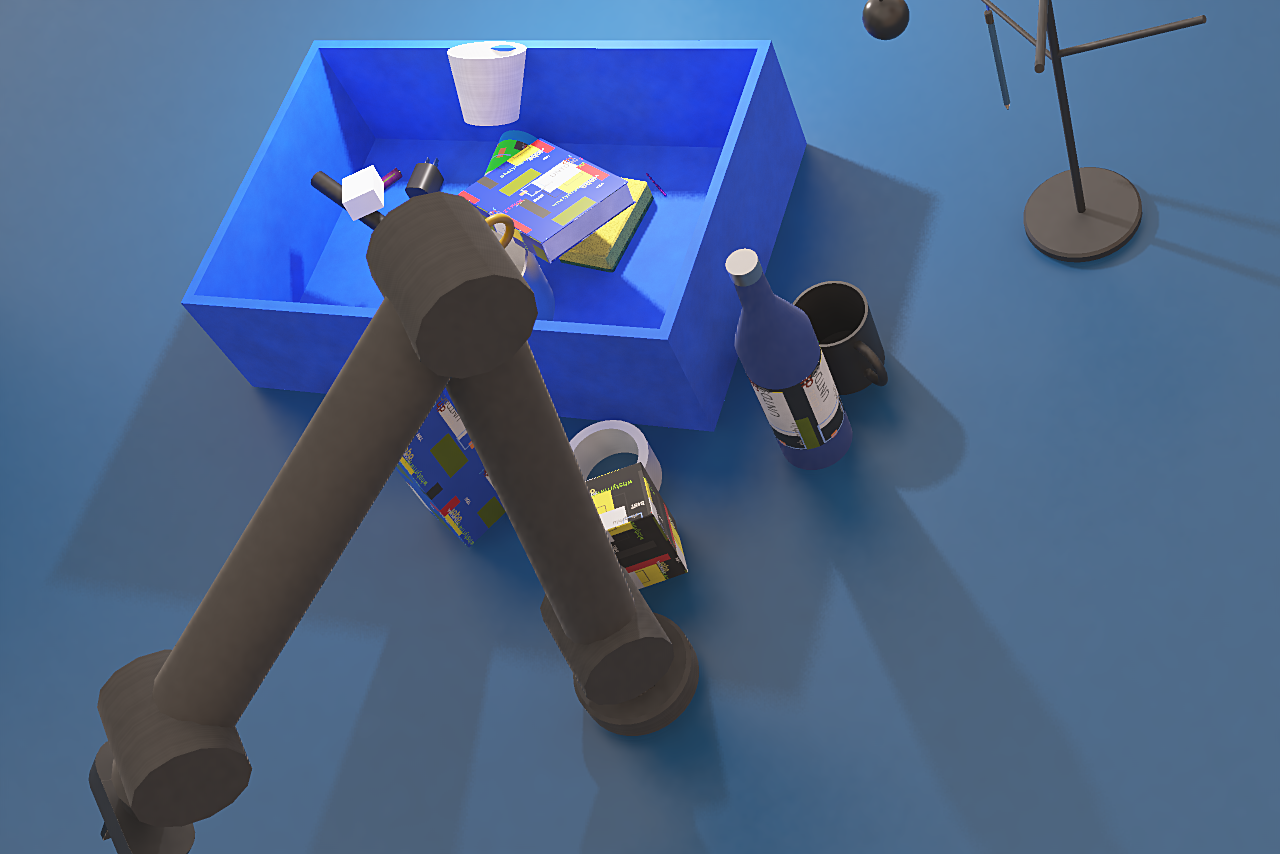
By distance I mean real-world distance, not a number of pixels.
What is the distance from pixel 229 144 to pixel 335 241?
286 mm

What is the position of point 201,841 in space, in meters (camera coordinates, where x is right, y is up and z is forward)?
(-0.446, -0.421, 1.787)

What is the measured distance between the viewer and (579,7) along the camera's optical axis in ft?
7.567

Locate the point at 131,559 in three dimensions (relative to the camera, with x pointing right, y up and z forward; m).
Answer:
(-0.585, -0.153, 2.024)

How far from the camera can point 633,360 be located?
1.789 m

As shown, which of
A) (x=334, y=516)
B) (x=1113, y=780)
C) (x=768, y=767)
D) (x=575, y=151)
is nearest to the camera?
(x=334, y=516)

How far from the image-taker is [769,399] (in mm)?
1707

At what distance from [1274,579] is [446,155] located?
1.144 metres

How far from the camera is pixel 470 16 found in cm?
236.5

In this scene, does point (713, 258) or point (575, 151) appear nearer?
point (713, 258)

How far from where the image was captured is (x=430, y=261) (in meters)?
1.214

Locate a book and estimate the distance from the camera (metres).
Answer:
[550, 198], 1.935 metres

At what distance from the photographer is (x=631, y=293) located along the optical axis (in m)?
2.005

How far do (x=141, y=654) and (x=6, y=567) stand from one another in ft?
0.832

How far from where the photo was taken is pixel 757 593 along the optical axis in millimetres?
1745

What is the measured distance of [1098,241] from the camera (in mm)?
1831

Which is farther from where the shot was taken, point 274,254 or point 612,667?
point 274,254

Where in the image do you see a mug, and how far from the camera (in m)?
[837, 322], 1.870 m

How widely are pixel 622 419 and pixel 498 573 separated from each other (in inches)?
8.45
